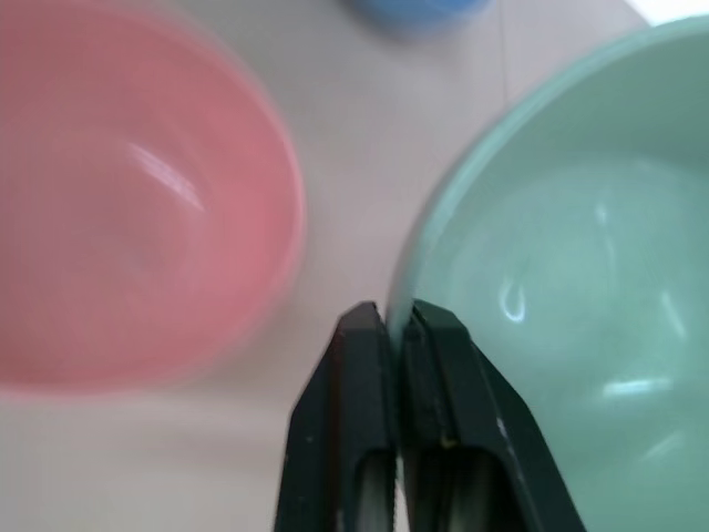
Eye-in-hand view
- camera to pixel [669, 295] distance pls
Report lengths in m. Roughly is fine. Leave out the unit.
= 0.13
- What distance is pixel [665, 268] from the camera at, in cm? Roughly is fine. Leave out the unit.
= 13
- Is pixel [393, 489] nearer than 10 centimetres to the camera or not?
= Yes
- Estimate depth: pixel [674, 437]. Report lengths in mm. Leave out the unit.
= 133
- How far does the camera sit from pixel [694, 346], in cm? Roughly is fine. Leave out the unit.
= 13
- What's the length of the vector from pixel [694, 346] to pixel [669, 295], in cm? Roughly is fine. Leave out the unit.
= 2
